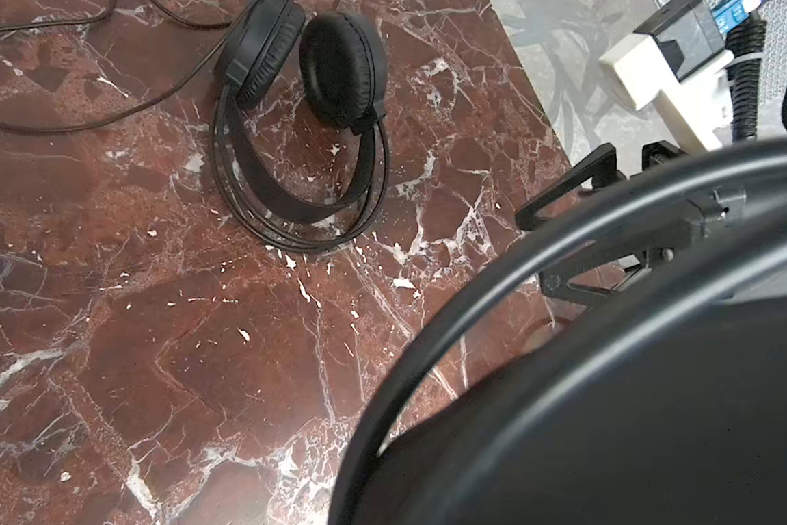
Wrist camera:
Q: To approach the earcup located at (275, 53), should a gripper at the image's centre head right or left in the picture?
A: Left.
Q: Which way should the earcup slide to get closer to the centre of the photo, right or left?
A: Right.
